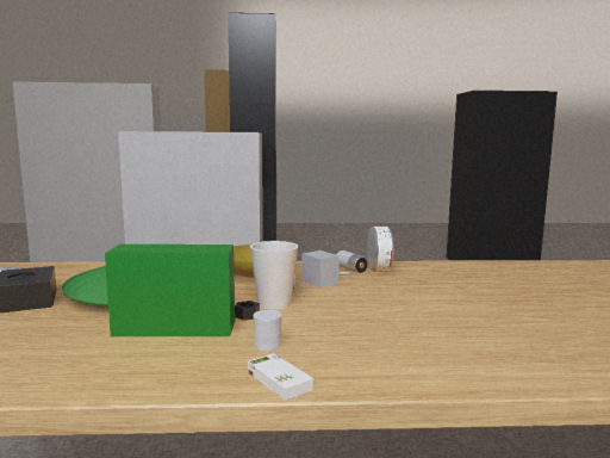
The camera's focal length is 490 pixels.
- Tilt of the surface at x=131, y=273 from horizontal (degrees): 90
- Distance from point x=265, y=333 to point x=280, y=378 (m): 0.098
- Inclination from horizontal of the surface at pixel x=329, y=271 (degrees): 90
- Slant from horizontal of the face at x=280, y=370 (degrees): 0
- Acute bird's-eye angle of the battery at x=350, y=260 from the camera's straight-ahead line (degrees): 33
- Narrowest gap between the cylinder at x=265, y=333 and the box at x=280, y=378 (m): 0.037
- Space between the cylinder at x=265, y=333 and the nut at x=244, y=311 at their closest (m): 0.074
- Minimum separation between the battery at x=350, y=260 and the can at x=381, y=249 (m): 0.008
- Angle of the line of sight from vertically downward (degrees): 79
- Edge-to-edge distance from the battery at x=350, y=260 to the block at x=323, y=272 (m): 0.062
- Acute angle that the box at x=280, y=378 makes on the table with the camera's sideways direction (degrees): 53
